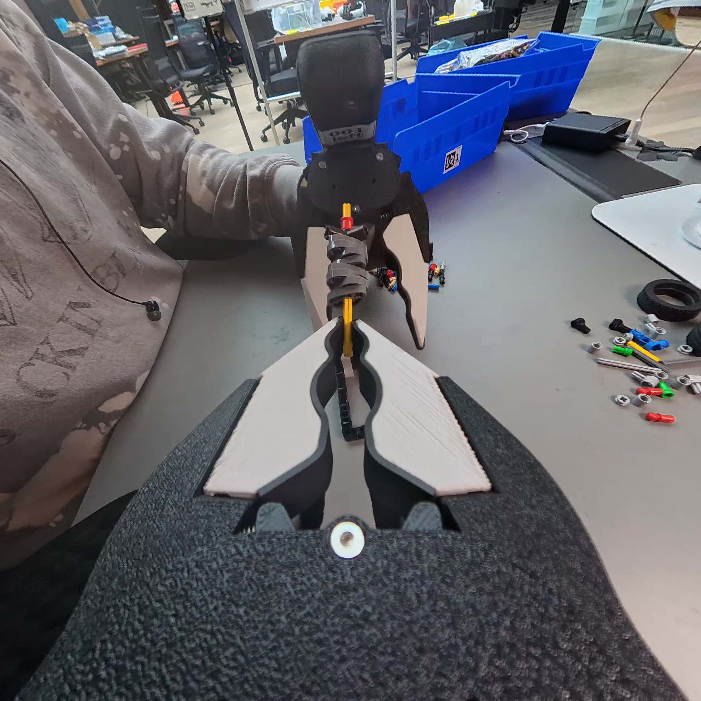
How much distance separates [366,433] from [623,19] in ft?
22.089

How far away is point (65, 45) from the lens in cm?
222.1

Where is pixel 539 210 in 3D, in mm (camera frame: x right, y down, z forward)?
(255, -189, 397)

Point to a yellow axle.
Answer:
(347, 329)

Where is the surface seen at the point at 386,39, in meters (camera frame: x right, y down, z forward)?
(0.399, -3.446, 3.260)

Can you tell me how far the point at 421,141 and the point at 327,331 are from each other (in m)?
0.406

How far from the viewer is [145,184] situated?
359 millimetres

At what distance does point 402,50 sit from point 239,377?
20.204 feet

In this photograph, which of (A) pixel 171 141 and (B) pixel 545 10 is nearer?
(A) pixel 171 141

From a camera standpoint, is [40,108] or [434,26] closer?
[40,108]

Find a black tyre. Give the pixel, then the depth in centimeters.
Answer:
(669, 299), 27.2 centimeters

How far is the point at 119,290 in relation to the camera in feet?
0.960

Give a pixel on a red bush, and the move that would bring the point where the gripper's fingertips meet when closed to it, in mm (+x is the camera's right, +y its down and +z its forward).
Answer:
(345, 222), offset (-3, -54, 5)

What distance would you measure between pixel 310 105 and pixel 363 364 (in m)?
0.150

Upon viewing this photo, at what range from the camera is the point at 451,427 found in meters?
0.078

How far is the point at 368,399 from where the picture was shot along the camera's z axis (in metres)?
0.112

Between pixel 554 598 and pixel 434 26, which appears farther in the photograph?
pixel 434 26

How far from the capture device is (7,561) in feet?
0.761

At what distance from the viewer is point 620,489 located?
18.6 centimetres

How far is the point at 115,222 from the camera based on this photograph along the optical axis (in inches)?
12.51
